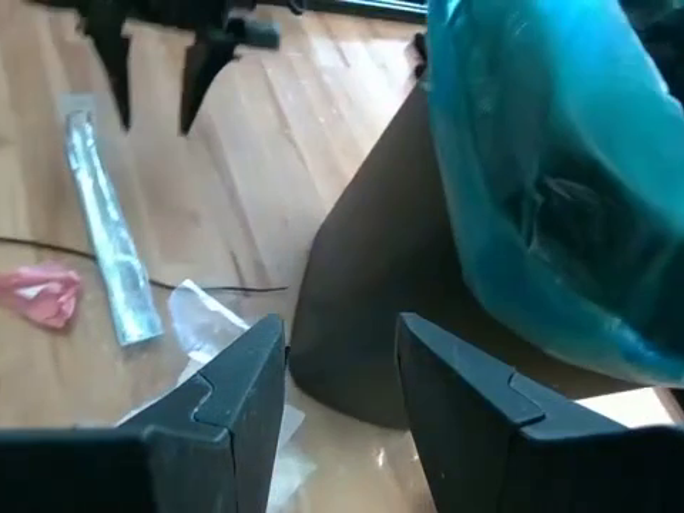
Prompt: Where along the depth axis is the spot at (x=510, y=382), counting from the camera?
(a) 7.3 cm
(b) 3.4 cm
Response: (a)

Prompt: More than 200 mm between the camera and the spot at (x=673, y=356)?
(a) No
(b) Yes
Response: (a)

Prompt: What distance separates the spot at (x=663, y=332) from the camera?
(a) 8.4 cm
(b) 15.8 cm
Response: (b)

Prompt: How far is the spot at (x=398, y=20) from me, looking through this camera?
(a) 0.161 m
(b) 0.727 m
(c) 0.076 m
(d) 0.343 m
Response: (b)

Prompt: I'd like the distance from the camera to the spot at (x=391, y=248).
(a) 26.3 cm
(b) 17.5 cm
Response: (a)

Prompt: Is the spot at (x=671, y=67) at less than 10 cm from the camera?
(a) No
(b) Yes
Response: (a)

